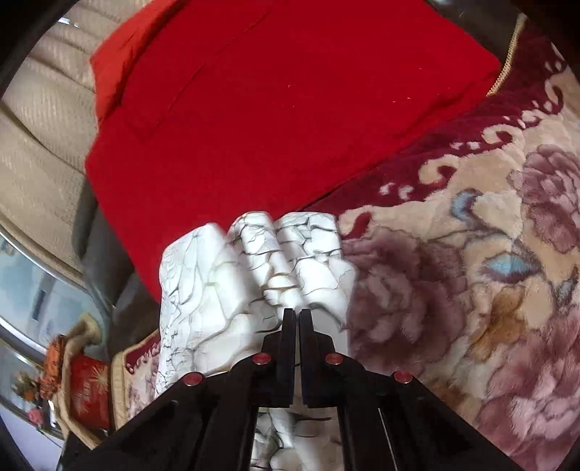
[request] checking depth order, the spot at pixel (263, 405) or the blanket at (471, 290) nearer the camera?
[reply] The spot at pixel (263, 405).
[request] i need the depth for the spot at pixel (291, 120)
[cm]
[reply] ~28.0 cm.
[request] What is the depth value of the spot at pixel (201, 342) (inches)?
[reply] ~4.8 in.
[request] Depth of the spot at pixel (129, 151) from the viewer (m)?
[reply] ~0.375 m.
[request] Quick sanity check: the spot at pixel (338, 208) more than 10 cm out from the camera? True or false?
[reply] True.
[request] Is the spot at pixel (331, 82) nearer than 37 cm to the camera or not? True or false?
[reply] True.
